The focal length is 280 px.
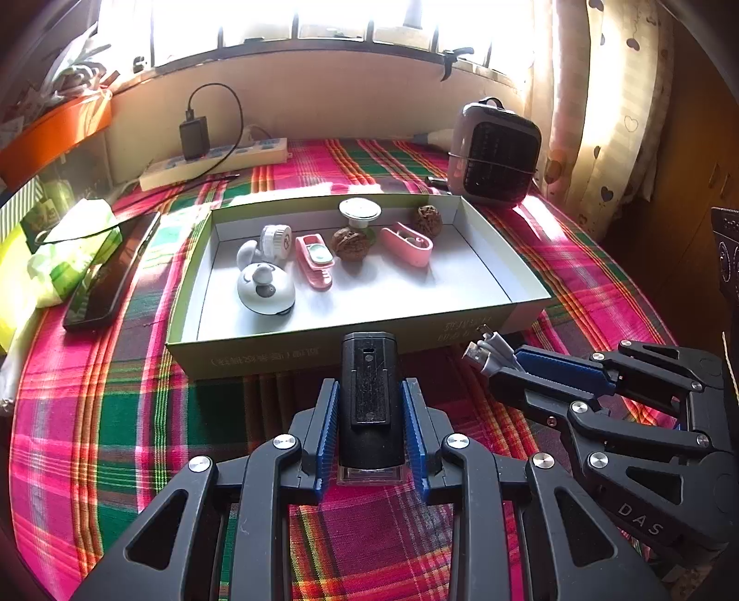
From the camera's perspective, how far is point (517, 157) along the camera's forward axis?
0.27 metres

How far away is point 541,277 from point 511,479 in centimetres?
24.1

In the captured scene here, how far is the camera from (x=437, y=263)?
0.24 m

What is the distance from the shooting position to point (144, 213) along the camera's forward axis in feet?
0.79

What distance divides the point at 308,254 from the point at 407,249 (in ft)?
0.26

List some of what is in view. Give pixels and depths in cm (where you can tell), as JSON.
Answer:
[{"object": "green-and-white packet", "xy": [69, 258]}, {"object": "white power strip", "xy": [212, 158], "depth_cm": 33.5}, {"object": "dark phone", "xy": [108, 282]}, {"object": "small heater", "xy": [497, 154], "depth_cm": 27.4}, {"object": "shallow green box", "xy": [287, 356], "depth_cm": 14.3}]

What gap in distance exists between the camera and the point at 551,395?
0.10 meters

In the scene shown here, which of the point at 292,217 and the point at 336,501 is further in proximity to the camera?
the point at 292,217

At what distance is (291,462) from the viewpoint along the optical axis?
0.07 m

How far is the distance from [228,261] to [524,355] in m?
0.22

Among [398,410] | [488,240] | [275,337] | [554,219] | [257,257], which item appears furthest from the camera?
[554,219]

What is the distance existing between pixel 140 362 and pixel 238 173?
313mm

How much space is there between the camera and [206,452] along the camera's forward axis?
120mm

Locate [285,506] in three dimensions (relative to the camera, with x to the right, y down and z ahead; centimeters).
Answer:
(-2.2, 5.0, 6.0)

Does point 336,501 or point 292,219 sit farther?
point 292,219

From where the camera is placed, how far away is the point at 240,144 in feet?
1.17

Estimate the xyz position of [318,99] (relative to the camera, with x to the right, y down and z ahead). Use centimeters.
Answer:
(-9.5, -39.9, 41.5)

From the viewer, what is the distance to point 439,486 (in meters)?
0.07
